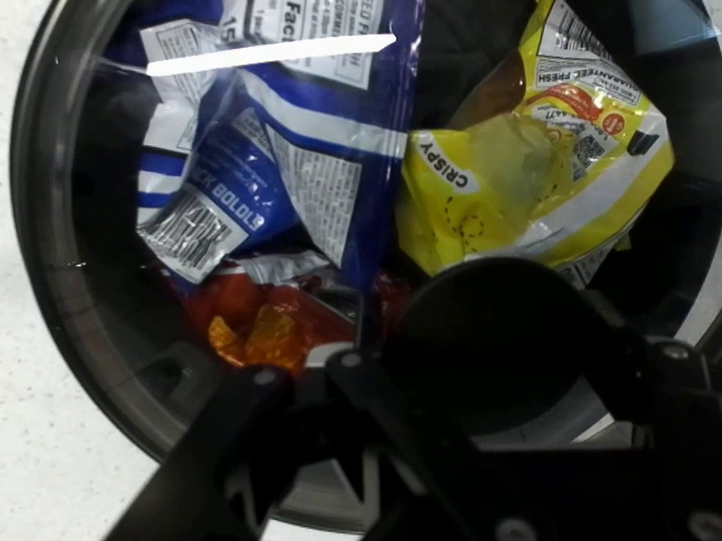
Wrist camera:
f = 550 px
How far back from the lens is the blue bag at 283,143?
7.0 inches
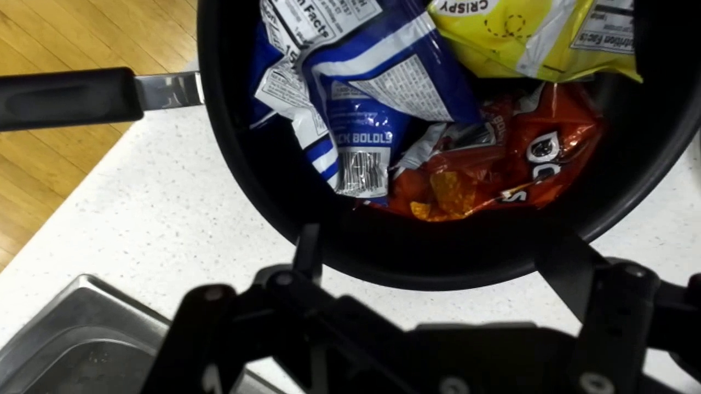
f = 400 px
How far back from the lens is the yellow bag at 510,43?
7.1 inches
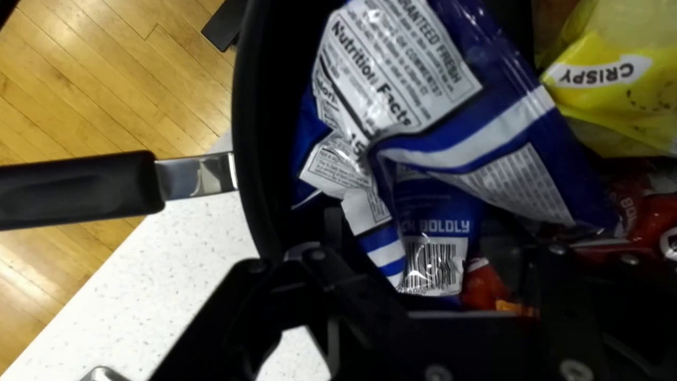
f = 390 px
How far back from the lens is the red bag at 647,217?
6.6 inches
